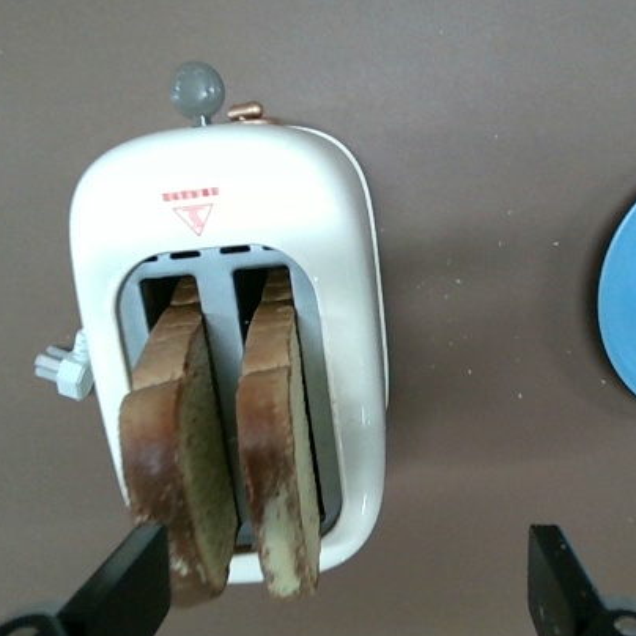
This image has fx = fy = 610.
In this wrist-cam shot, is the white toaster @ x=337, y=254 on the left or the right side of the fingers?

left

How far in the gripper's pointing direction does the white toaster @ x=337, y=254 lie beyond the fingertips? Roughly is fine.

0.11m

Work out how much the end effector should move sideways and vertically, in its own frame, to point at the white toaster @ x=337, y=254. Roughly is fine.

left 0.01m and up 0.08m

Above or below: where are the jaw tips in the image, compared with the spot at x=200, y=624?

above

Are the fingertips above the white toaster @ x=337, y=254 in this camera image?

no

